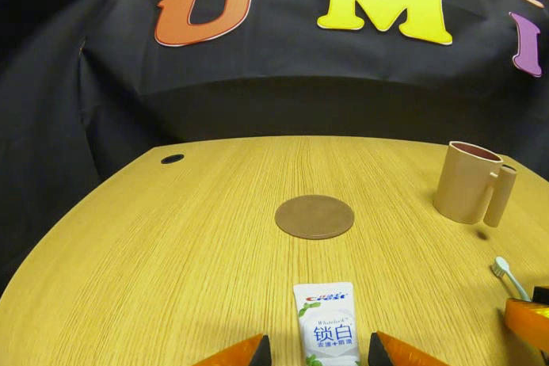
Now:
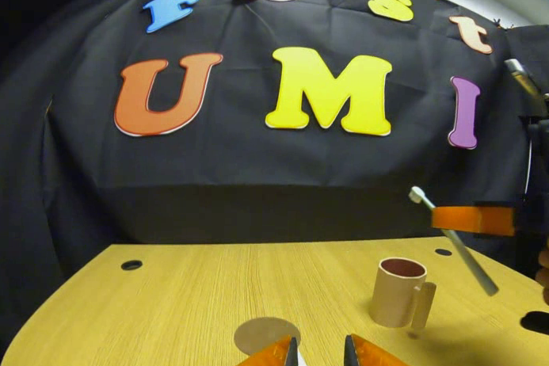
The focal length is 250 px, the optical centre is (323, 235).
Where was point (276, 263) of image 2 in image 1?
[329, 153]
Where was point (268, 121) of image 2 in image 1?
[320, 23]
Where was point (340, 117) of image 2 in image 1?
[397, 23]
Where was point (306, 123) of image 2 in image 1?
[361, 25]
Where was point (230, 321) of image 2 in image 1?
[273, 198]
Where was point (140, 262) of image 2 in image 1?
[181, 156]
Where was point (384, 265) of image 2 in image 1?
[455, 145]
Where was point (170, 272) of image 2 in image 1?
[213, 160]
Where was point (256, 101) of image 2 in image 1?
[305, 8]
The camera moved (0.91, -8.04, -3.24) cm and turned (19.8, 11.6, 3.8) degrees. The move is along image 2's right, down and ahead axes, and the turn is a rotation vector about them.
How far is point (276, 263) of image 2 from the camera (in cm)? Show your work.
In image 1: (329, 153)
Lens distortion: too large to triangulate
Estimated depth ≈ 53.5 cm
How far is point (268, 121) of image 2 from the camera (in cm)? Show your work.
In image 1: (320, 23)
Lens distortion: too large to triangulate
Estimated depth ≈ 56.3 cm
